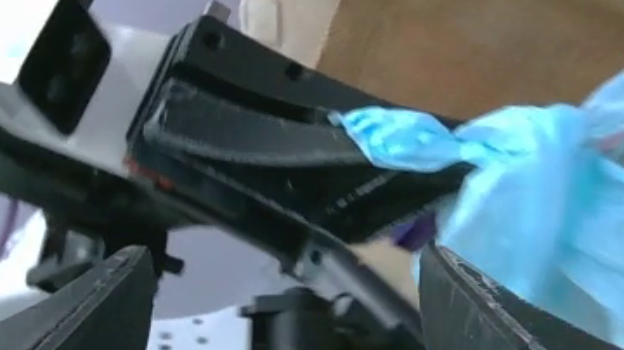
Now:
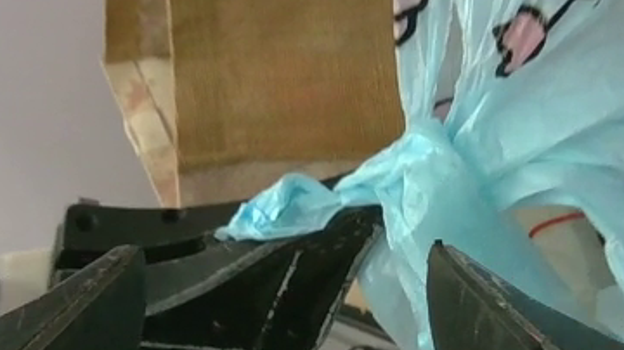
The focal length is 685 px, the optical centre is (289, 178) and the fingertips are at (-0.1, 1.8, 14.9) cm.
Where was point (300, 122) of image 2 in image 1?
[430, 99]
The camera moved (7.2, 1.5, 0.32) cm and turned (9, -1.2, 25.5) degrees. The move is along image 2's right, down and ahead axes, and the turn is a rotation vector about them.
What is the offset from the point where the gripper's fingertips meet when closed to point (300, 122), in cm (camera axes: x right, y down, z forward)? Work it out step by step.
In image 1: (430, 99)
Lens distortion: small
With the camera's turn undone = (430, 99) rotated by (-9, 1.2, -25.5) degrees = (419, 148)
Disparity in x = 419 - 300 = 119 px
Pixels from centre = 419 - 289 = 130 px
Depth = (focal length * move right - pixels from centre * move ahead) / disparity = (685 * 7.2 - 130 * 0.32) / 119 = (4932 - 41.6) / 119 = 4890.4 / 119 = 41.1 cm
Right of the camera = (x - centre x) * depth / focal length = (300 - 289) * 41.1 / 685 = 0.7 cm
Down from the camera = (y - centre y) * depth / focal length = (122 - 178) * 41.1 / 685 = -3.4 cm
From the fingertips = (right, down, depth) - fingertips = (0.7, -3.4, 41.1) - (-0.1, 1.8, 14.9) = (0.8, -5.2, 26.2) cm
Would the fingertips close on that exact spot? no
